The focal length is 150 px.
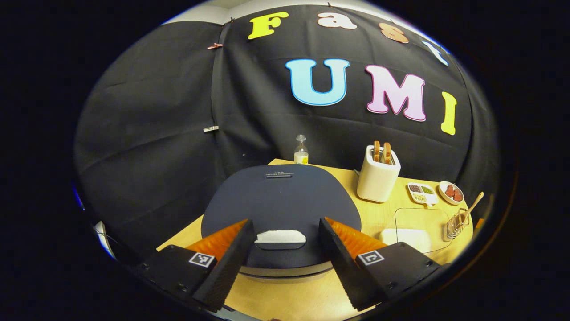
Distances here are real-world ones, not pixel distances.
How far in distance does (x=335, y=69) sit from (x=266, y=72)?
389 millimetres

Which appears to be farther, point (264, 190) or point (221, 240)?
point (264, 190)

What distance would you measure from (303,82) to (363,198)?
0.667 m

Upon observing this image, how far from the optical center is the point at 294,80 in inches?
24.71

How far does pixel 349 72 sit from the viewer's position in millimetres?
512

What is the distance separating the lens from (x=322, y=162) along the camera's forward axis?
29.30 inches

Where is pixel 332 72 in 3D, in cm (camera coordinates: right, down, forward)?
(23.4, -51.4, 54.5)

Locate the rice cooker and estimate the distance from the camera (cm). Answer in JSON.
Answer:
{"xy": [280, 203], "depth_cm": 18.9}

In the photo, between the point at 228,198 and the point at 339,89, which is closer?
the point at 228,198

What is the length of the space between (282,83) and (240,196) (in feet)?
2.343

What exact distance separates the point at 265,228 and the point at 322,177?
144mm

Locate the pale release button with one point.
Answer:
(280,236)

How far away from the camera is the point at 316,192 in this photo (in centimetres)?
20.9

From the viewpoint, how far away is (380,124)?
0.564 m

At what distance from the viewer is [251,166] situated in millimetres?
909

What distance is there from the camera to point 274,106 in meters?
0.716

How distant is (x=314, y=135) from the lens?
706 millimetres

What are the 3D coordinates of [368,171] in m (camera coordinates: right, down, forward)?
(0.270, 0.028, 0.406)

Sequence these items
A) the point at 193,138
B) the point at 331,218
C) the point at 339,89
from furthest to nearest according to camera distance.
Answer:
the point at 193,138, the point at 339,89, the point at 331,218
